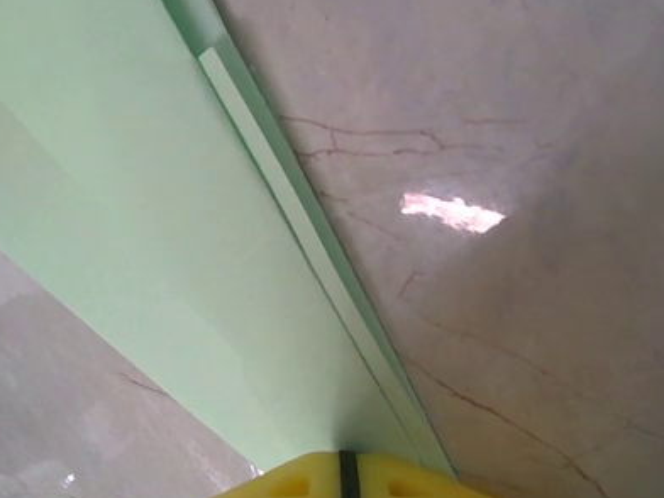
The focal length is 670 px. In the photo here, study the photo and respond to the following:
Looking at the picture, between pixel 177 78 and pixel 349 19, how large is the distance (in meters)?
0.026

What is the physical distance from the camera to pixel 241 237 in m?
0.085

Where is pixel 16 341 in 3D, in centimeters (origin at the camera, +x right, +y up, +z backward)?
(-7.6, -2.2, -16.0)

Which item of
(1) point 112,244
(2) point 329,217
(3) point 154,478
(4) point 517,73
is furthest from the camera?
(3) point 154,478

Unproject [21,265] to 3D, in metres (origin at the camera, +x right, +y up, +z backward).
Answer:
(-0.064, -0.003, -0.138)

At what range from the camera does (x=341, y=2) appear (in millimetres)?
63

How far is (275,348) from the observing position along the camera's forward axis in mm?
91

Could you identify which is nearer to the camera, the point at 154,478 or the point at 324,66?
the point at 324,66

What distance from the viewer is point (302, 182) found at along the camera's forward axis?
0.250ft

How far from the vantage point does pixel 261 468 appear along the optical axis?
11.0cm

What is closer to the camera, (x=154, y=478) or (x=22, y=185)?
(x=22, y=185)

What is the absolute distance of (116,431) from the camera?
145mm

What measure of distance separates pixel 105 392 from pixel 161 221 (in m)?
0.060

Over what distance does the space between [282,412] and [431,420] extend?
0.026m

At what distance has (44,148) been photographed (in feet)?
0.358

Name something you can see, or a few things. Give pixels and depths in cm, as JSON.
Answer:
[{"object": "paper", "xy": [99, 153], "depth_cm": 9.9}]

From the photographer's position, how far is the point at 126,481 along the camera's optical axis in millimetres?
154

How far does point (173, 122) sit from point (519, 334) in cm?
4.9
